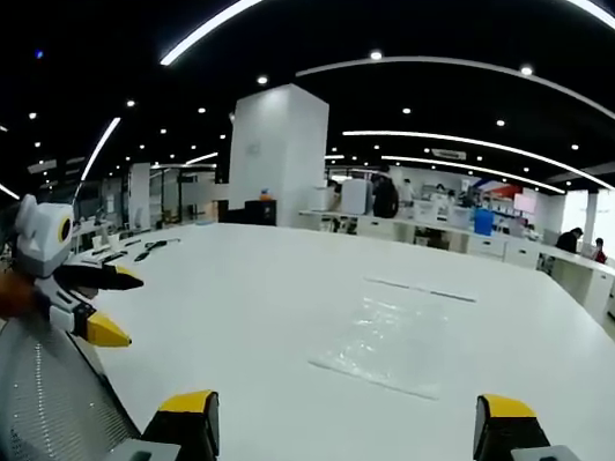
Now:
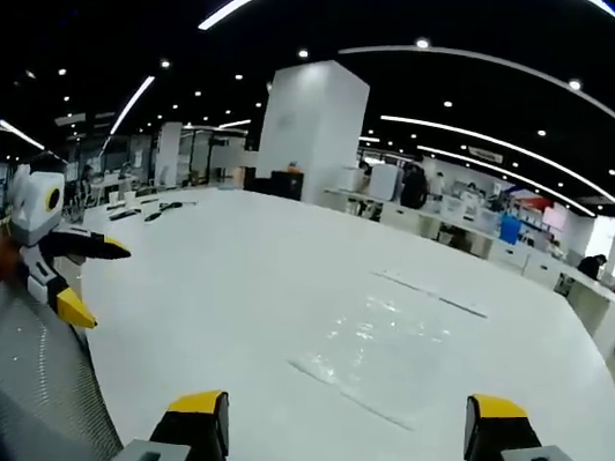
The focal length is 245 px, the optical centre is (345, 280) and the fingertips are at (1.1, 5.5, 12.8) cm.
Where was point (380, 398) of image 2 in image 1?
[399, 378]
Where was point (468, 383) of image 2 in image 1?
[474, 357]
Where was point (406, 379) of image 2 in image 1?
[417, 360]
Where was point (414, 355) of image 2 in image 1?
[419, 340]
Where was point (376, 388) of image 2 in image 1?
[393, 371]
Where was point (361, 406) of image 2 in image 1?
[384, 387]
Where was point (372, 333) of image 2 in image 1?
[376, 328]
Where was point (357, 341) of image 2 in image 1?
[364, 336]
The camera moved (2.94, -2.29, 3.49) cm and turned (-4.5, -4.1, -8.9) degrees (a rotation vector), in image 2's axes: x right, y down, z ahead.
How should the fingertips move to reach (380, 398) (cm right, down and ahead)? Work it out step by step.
Same point in image 1: (399, 378)
Lens distortion: too large to triangulate
Estimated depth ~ 25.6 cm
Right of the camera ~ 4.1 cm
Down from the camera ~ 13.5 cm
Offset = (right, down, depth) - fingertips = (4.1, 13.5, 25.6) - (1.1, 5.5, 12.8) = (3.0, 8.0, 12.8) cm
If I closed now, would that point be between the fingertips? no
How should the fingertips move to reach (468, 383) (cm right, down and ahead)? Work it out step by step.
Same point in image 1: (474, 357)
Lens distortion: too large to triangulate
Estimated depth ~ 29.3 cm
Right of the camera ~ 17.5 cm
Down from the camera ~ 14.5 cm
Offset = (right, down, depth) - fingertips = (17.5, 14.5, 29.3) - (1.1, 5.5, 12.8) = (16.4, 9.0, 16.5) cm
If I closed now, would that point be between the fingertips? no
